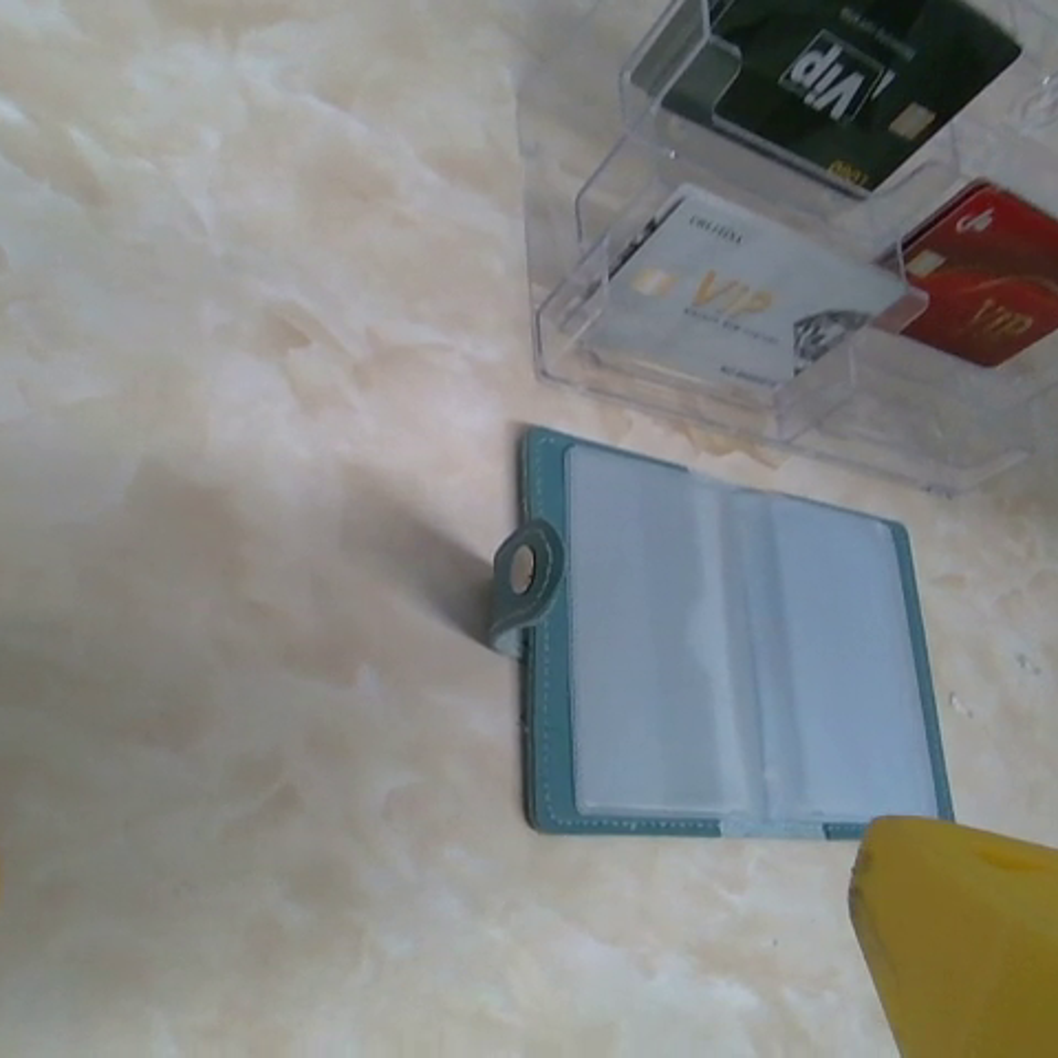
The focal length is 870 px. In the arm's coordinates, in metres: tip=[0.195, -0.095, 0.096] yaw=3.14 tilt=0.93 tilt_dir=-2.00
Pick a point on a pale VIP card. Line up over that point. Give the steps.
Pale VIP card: pixel (728, 298)
Spot straight below the gripper: (200, 855)
Error right in the picture ≈ 0.120 m
Error up in the picture ≈ 0.143 m
Picture right, in the arm's axes = (cos(yaw), sin(yaw)) = (cos(3.14), sin(3.14)) = (-1.000, 0.002)
Picture up, in the arm's axes = (-sin(yaw), cos(yaw)) = (-0.002, -1.000)
Move = error right · picture right + error up · picture up = 0.120 · (-1.000, 0.002) + 0.143 · (-0.002, -1.000) = (-0.120, -0.143) m
Goal = tip + move = (0.195, -0.095) + (-0.120, -0.143) = (0.075, -0.238) m
Length of the move = √((-0.120)² + (-0.143)²) = 0.187 m
Lined up before moving (within 0.02 m)? 0.187 ≥ 0.02, so no
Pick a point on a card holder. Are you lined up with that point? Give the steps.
Card holder: pixel (719, 640)
Spot straight below the gripper: (200, 855)
Error right in the picture ≈ 0.133 m
Error up in the picture ≈ 0.056 m
Picture right, in the arm's axes = (cos(yaw), sin(yaw)) = (cos(3.14), sin(3.14)) = (-1.000, 0.002)
Picture up, in the arm's axes = (-sin(yaw), cos(yaw)) = (-0.002, -1.000)
Move = error right · picture right + error up · picture up = 0.133 · (-1.000, 0.002) + 0.056 · (-0.002, -1.000) = (-0.133, -0.056) m
Goal = tip + move = (0.195, -0.095) + (-0.133, -0.056) = (0.062, -0.151) m
Length of the move = √((-0.133)² + (-0.056)²) = 0.144 m
Lined up (within 0.02 m)? 0.144 ≥ 0.02, so no
